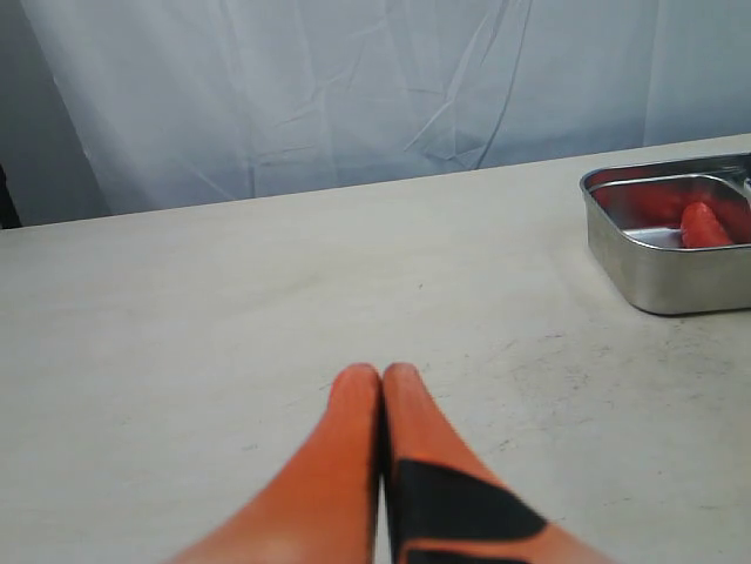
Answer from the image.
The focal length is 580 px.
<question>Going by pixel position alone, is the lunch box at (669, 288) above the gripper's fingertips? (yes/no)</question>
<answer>Yes.</answer>
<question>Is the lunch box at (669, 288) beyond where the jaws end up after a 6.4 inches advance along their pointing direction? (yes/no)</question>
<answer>Yes.</answer>
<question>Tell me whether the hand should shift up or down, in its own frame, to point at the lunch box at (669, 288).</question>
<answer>Move down.</answer>
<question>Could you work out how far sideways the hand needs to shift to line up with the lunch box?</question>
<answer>8.4 inches right, more or less.</answer>
